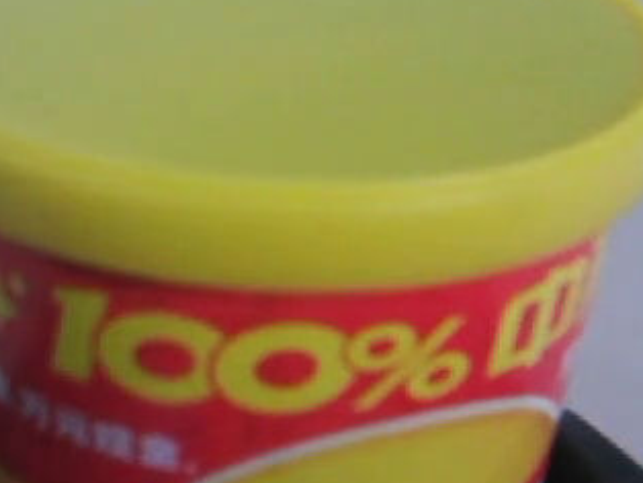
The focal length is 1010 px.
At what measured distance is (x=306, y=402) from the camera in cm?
7.1

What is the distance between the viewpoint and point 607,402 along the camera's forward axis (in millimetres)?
321

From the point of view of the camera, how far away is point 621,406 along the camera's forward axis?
31.8 centimetres

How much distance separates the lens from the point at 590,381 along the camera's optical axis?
0.32 m

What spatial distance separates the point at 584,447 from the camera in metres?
0.10

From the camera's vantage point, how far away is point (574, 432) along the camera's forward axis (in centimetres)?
10.5

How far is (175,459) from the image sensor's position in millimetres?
73

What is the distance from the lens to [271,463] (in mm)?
74

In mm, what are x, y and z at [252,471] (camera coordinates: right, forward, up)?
(-5, 74, -17)

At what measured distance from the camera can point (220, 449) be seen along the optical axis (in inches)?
2.86
